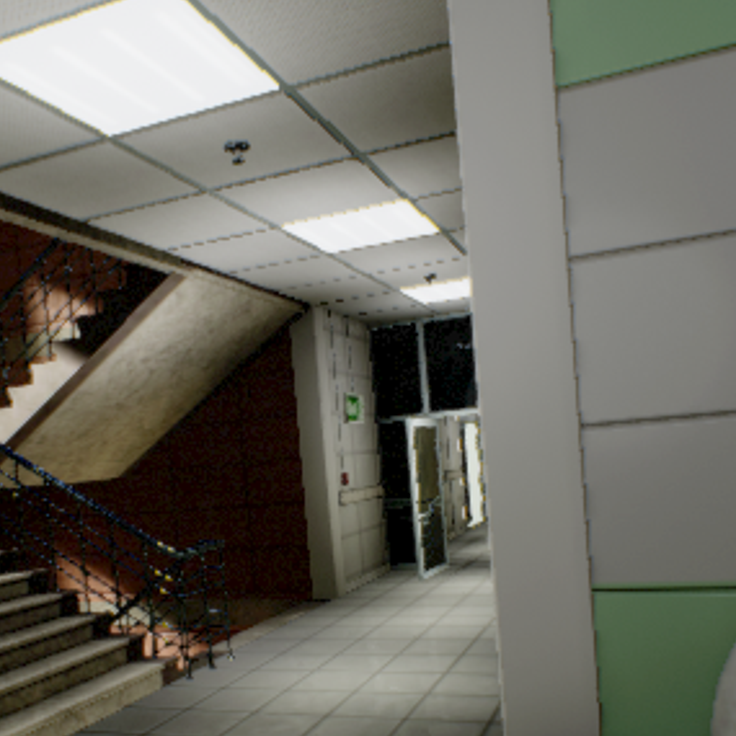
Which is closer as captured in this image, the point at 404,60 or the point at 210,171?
the point at 404,60

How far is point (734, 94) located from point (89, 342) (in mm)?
5774

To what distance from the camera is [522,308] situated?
2.60 m

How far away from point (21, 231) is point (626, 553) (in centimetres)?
1011

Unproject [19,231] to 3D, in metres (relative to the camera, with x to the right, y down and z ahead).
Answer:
(-4.53, -1.70, 10.82)

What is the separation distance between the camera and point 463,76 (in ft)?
8.91

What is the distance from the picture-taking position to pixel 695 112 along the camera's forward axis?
252 centimetres

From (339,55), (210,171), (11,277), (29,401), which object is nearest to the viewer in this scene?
(339,55)

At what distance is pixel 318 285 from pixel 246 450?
230 cm

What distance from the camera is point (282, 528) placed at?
30.6ft

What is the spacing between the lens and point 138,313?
7039 mm

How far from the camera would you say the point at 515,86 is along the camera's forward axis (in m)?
2.66

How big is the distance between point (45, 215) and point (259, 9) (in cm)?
258

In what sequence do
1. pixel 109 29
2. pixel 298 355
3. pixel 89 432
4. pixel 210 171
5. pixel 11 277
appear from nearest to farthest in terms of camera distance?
pixel 109 29 < pixel 210 171 < pixel 89 432 < pixel 298 355 < pixel 11 277

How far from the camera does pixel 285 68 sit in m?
3.86

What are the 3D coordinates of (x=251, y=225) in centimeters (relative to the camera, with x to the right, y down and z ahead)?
(-86, -98, 615)

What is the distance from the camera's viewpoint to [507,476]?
2.57 metres

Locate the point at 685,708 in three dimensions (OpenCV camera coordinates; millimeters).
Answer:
(934, 1012, 2370)

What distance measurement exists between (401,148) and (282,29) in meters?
1.53

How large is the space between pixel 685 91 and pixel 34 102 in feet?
9.21

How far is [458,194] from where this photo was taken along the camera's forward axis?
5948mm

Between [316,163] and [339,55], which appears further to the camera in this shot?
[316,163]

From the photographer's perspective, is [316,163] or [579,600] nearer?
[579,600]
